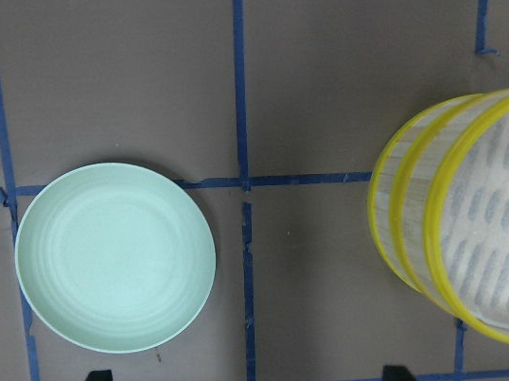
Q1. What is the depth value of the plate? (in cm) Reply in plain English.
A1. Close to 46.5 centimetres.

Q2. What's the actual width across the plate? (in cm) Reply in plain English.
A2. My estimate is 20.0 centimetres.

